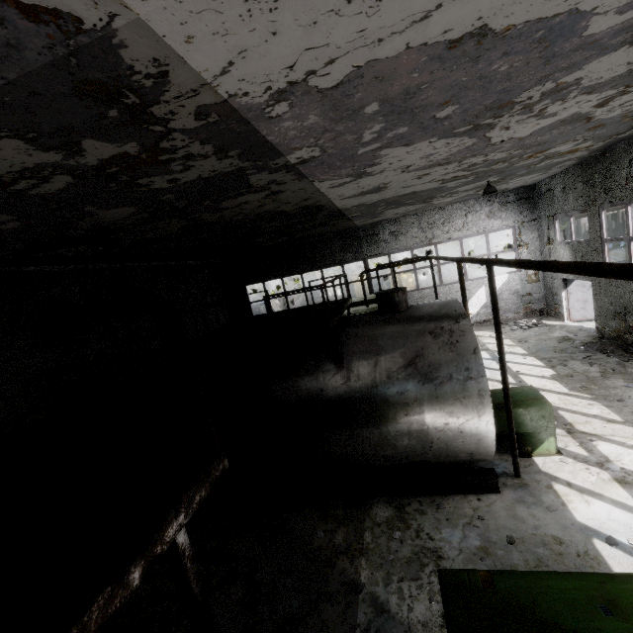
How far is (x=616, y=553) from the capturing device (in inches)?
185

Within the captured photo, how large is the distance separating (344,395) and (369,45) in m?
5.26

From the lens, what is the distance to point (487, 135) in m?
6.42

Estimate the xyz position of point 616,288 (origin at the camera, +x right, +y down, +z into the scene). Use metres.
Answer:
(10.86, -1.02, 11.45)

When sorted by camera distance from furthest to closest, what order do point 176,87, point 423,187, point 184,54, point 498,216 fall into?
point 498,216
point 423,187
point 176,87
point 184,54

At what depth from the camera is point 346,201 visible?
10016mm

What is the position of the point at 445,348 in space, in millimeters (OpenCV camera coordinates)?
(2441, 608, 5984)

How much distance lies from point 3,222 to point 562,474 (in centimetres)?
1135

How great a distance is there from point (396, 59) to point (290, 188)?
4159 millimetres

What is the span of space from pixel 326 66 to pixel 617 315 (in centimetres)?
1412

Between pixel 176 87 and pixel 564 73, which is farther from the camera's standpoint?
pixel 564 73

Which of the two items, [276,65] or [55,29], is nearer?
[55,29]

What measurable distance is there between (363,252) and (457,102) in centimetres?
1414

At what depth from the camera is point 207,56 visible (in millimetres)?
2625

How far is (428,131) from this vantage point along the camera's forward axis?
17.8 feet

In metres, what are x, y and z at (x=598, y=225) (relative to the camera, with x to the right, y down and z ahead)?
(10.52, -3.41, 11.79)

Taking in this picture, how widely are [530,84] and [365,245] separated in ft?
46.2

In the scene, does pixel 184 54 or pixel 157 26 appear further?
pixel 184 54

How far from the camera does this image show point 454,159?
7.75 m

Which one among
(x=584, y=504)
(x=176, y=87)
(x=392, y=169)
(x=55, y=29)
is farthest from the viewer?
(x=392, y=169)

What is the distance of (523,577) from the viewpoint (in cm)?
236

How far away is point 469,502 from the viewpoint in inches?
242

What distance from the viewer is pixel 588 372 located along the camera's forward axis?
1014 centimetres
